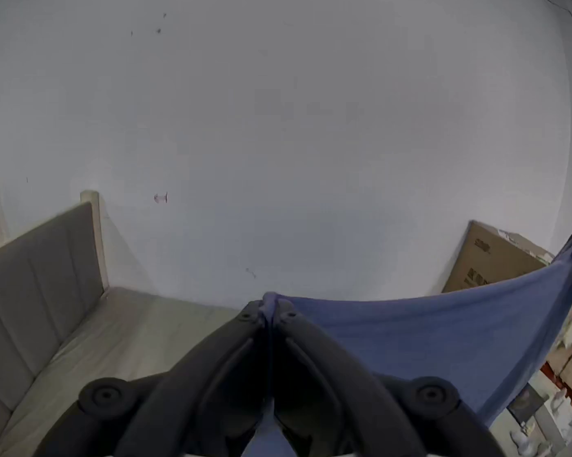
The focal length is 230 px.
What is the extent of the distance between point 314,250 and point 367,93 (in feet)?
1.78

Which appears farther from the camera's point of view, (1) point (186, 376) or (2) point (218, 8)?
(2) point (218, 8)

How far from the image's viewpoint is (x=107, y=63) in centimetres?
46.4

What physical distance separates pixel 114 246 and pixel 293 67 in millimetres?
870

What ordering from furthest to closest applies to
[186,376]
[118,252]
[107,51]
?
[118,252]
[107,51]
[186,376]

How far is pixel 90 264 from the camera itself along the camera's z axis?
61.8 cm

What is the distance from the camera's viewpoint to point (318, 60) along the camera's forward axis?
558mm

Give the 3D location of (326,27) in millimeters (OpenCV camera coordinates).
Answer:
(136, -595, 514)

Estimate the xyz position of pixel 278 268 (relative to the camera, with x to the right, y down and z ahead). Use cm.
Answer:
(-2.7, 14.2, 80.4)

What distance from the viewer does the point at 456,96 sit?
62.4 cm

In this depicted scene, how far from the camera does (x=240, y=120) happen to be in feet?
1.99

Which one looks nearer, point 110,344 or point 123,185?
point 110,344

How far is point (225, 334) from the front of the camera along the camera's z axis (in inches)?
3.21

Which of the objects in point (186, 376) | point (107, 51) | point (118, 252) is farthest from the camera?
point (118, 252)

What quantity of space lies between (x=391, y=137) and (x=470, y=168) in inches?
16.79

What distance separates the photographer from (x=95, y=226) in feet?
2.09

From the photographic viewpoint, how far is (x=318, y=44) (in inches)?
21.10

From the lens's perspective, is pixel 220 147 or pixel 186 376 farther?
pixel 220 147

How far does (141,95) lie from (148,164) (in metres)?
0.23

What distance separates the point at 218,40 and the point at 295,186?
0.51 m

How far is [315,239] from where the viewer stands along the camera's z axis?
2.550 ft

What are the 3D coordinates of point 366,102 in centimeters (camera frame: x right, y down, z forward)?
(25.5, -38.1, 61.9)

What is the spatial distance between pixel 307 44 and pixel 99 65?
68.9cm
